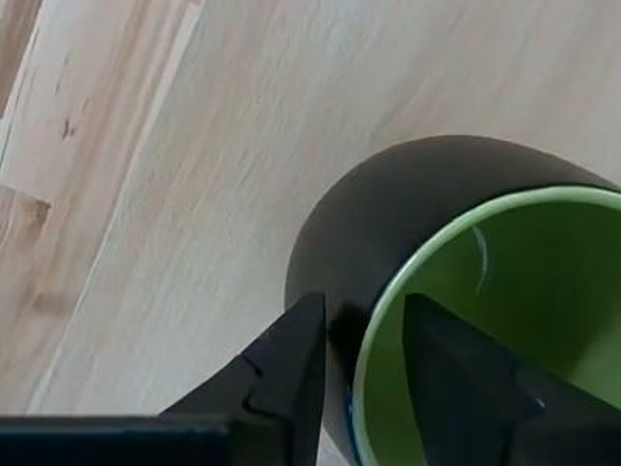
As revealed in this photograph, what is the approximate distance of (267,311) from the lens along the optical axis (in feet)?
0.682

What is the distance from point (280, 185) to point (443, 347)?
0.418 feet

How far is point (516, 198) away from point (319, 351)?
4.6 cm

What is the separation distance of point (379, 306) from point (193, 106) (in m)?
0.126

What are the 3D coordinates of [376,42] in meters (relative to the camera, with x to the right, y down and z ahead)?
(0.025, -0.072, 0.190)

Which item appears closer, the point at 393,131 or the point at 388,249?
the point at 388,249

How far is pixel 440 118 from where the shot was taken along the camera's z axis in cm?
19.7

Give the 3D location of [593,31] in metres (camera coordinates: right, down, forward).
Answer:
(0.113, -0.080, 0.194)

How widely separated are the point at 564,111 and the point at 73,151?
28.7 cm

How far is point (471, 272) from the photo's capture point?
172 millimetres

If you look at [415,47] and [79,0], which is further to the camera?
[79,0]

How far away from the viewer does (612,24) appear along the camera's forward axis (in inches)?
7.64

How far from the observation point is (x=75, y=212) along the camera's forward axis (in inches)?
13.26

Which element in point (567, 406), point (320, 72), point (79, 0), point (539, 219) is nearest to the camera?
point (567, 406)

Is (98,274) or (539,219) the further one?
(98,274)

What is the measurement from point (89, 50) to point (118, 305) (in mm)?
195

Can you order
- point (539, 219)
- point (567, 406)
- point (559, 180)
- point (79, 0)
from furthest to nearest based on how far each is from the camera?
point (79, 0) > point (539, 219) > point (559, 180) > point (567, 406)

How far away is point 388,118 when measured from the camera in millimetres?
196

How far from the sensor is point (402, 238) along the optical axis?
0.317 feet

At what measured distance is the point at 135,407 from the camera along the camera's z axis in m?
0.211

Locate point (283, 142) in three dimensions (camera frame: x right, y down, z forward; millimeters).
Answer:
(-10, -35, 193)

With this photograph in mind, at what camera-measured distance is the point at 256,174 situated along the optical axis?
0.195 meters

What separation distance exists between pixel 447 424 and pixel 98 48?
319mm
